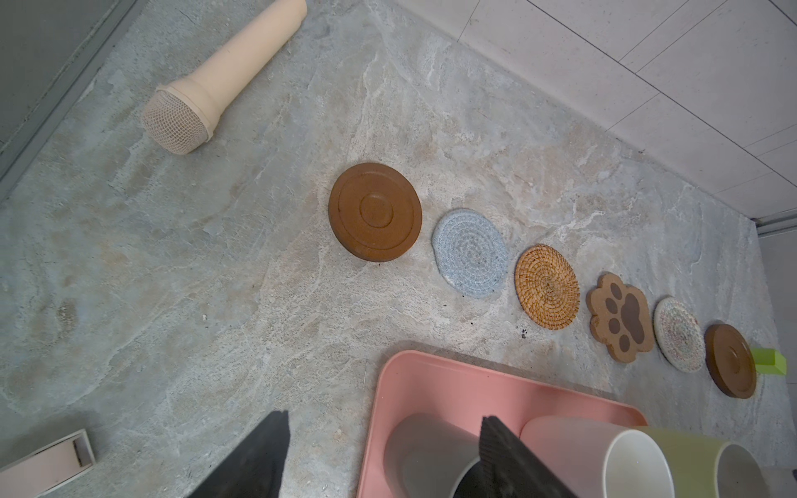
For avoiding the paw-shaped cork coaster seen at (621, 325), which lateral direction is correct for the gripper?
left
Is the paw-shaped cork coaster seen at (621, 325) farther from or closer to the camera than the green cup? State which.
farther
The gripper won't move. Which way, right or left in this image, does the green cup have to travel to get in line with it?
left
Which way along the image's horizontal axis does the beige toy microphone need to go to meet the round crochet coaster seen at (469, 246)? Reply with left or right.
right
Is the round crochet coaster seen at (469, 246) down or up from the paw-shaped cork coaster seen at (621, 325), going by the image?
up
